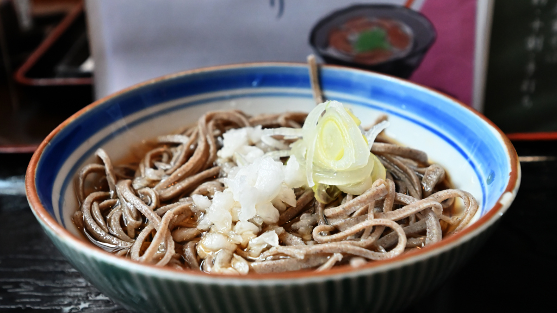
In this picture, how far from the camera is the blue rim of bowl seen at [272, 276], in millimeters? 194 mm.
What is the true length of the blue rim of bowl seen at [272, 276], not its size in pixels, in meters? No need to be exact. Roughly 0.18 m.
